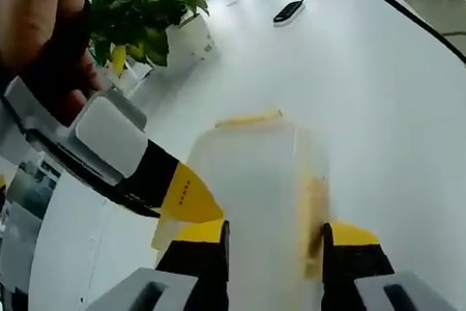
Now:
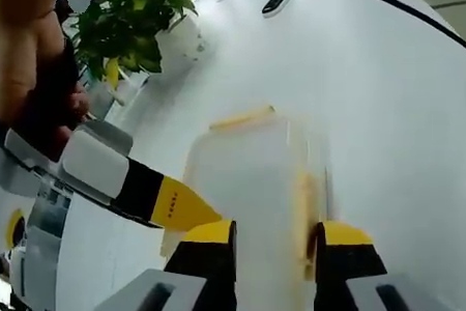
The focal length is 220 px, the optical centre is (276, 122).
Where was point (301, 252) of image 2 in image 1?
[303, 252]
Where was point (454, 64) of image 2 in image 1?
[455, 87]
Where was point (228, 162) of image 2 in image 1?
[234, 156]
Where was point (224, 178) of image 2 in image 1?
[228, 172]
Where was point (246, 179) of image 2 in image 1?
[252, 174]
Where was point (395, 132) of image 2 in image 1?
[395, 145]
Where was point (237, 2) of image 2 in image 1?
[248, 8]
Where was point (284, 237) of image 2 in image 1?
[287, 233]
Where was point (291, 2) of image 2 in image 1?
[303, 14]
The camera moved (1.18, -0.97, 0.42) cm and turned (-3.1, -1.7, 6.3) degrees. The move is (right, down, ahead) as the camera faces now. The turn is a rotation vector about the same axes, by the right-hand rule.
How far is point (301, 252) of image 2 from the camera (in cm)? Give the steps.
Same point in image 1: (303, 252)
Lens distortion: too large to triangulate
Estimated depth: about 10.2 cm
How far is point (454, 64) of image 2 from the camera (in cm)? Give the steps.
Same point in image 1: (455, 87)
Lens distortion: too large to triangulate
Estimated depth: about 18.3 cm
